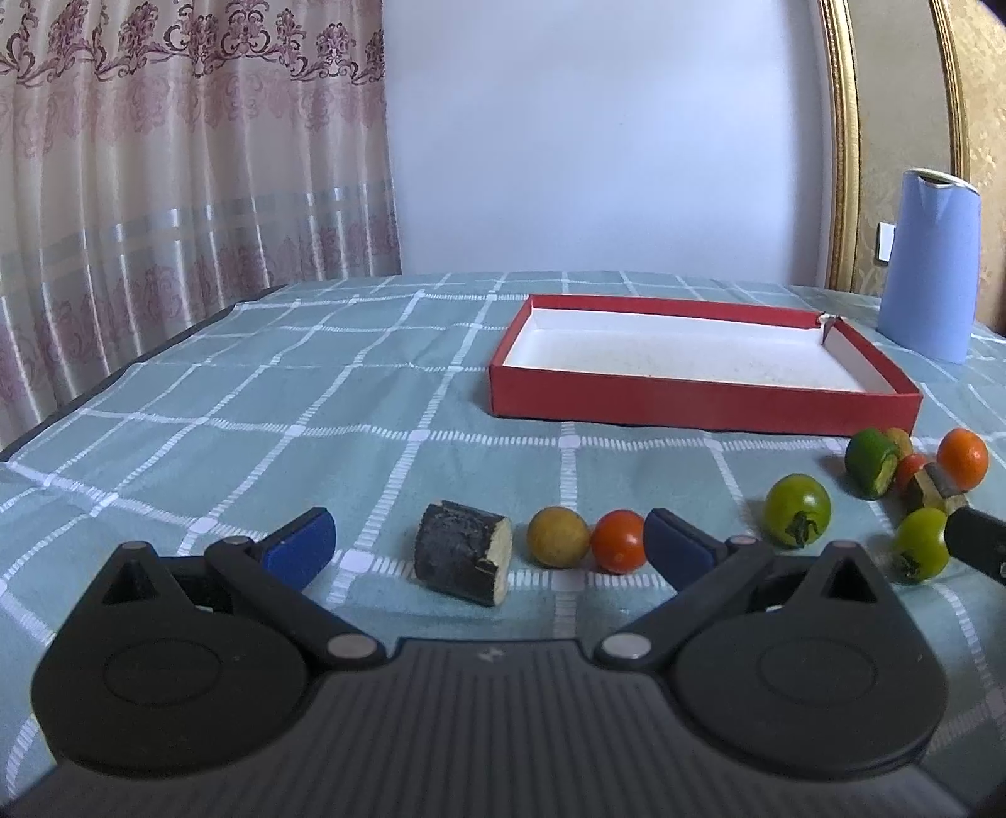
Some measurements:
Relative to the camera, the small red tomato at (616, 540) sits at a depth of 17 centimeters.
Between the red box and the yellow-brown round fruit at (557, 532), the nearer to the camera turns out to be the yellow-brown round fruit.
